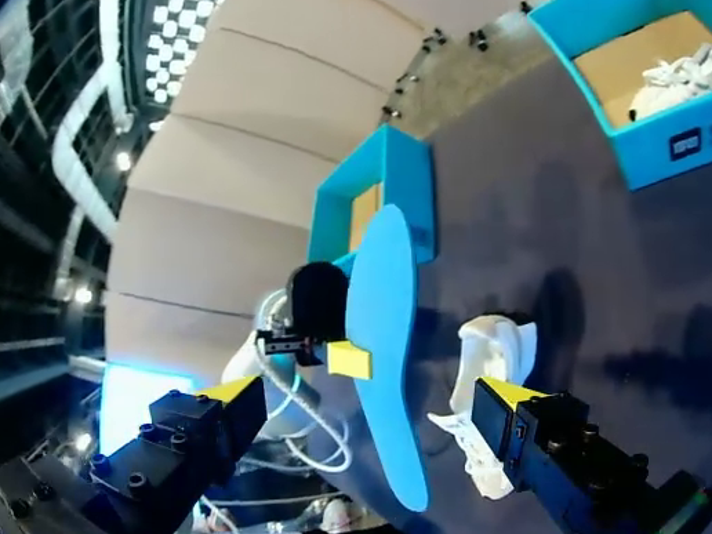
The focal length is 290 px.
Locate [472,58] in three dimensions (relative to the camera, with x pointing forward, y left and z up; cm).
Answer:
(162.7, -84.0, 156.3)

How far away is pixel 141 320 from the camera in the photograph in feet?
4.99

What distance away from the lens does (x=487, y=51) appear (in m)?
1.49

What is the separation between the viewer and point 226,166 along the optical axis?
184.8 cm

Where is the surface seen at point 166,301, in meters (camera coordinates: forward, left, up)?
(1.603, 1.244, -0.215)

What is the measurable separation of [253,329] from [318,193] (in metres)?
1.33

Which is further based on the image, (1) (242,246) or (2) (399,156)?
(1) (242,246)

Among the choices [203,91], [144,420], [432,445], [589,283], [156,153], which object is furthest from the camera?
[203,91]

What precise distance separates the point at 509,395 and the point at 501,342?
28.2cm

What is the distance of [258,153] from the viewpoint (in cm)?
204.0

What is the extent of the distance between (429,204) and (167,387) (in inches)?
72.52

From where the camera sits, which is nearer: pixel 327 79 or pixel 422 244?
pixel 422 244

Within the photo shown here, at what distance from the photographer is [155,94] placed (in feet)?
12.89

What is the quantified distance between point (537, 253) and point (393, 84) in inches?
101.71

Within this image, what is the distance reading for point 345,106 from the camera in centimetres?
230.5

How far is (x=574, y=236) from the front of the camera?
0.34 meters

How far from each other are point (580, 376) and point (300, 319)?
374mm

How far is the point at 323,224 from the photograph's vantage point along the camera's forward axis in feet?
2.93

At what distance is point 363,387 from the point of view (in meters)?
0.22

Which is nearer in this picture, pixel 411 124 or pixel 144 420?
pixel 144 420

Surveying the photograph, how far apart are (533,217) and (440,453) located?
0.46 metres

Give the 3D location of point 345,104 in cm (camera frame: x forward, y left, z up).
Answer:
(228.9, 10.5, 144.1)

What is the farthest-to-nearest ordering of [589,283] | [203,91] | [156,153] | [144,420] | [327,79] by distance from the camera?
[327,79], [203,91], [156,153], [144,420], [589,283]
